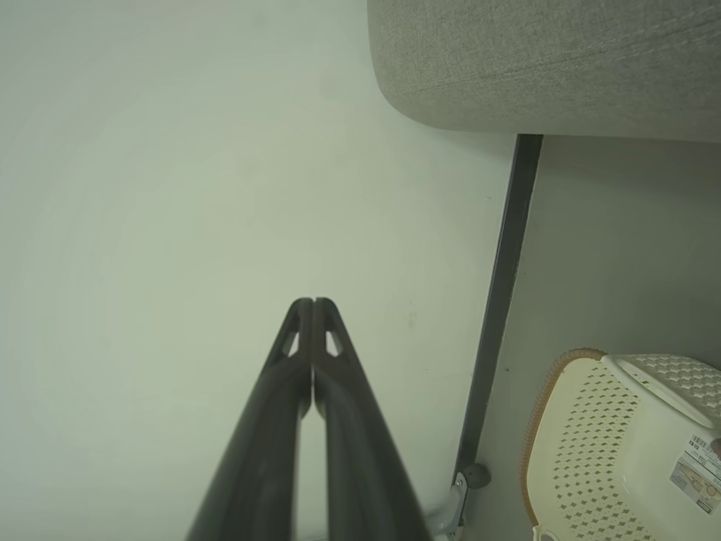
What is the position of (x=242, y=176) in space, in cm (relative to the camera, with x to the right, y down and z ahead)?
(-18.0, -14.5, 57.1)

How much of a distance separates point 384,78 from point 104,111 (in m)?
0.378

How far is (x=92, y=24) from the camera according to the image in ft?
1.484

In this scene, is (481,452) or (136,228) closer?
(136,228)

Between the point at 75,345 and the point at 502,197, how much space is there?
0.792 meters

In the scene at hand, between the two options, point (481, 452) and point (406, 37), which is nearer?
point (406, 37)

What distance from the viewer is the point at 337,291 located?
0.681 m

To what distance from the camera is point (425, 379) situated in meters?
0.811

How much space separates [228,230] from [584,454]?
63.0 centimetres

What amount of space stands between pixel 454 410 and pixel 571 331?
353 mm

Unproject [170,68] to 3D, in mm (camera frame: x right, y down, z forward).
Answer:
(-253, -270, 494)

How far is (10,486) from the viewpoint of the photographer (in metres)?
0.670

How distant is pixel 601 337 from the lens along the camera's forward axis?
56.8 centimetres

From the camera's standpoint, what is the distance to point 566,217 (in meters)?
0.622

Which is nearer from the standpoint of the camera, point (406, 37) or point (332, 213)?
point (406, 37)

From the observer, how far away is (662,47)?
15.9cm

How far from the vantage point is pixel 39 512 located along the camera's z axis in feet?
2.331

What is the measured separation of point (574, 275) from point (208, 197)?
1.931 feet

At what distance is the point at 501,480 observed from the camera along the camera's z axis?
0.829 m

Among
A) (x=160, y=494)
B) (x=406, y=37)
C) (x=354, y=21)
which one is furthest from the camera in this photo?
(x=160, y=494)

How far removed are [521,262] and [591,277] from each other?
0.511 feet

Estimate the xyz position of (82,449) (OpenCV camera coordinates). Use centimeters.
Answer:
(-55.9, 36.1, 67.5)

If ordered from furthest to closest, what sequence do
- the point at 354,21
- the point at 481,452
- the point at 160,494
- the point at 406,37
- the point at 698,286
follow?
the point at 481,452 > the point at 160,494 > the point at 354,21 > the point at 698,286 > the point at 406,37
